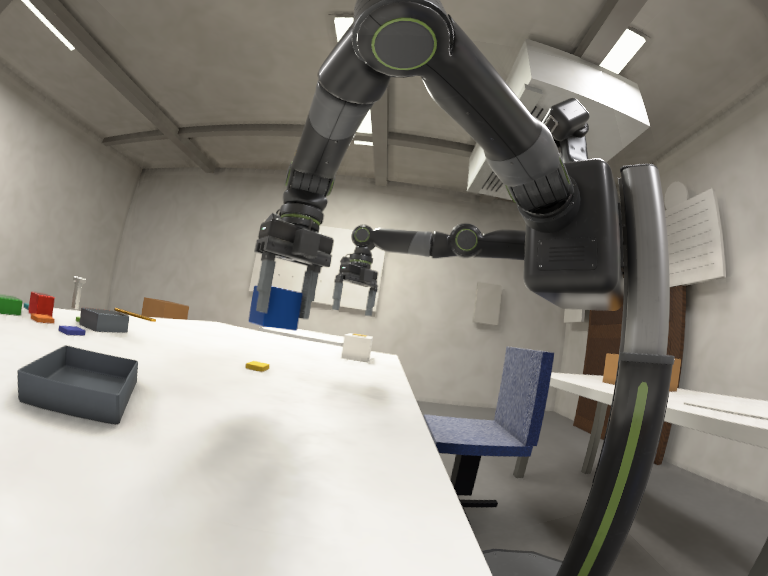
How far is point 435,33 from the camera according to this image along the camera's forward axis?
0.219 metres

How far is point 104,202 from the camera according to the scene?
12.631 ft

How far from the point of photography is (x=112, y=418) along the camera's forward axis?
0.742ft

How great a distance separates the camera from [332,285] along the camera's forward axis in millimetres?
4234

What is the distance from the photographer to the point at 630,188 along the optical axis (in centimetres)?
49.6

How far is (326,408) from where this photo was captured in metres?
0.514

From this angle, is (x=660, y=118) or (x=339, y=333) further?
(x=339, y=333)

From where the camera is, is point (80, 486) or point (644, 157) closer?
point (80, 486)

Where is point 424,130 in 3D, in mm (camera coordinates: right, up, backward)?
(431, 1674, -3130)

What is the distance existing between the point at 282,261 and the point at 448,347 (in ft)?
8.340

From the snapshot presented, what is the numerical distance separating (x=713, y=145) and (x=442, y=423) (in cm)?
324.2

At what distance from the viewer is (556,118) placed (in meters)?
0.589

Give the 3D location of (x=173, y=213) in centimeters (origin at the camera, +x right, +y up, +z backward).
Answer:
(-350.6, 124.1, -447.9)

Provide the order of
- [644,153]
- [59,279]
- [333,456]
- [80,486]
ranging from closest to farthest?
1. [80,486]
2. [333,456]
3. [644,153]
4. [59,279]

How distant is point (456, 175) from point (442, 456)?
3349 mm

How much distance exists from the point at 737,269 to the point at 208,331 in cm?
352.8

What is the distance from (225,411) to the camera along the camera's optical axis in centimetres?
38.3

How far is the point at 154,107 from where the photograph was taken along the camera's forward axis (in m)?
2.718

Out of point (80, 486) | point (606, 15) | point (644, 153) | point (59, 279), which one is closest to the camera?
point (80, 486)

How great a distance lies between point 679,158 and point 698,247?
1060 millimetres

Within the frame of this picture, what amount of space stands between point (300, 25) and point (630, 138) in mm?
2588

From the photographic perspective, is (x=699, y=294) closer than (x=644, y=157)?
Yes

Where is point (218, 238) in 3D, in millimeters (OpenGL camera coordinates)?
(-2512, 751, -4413)
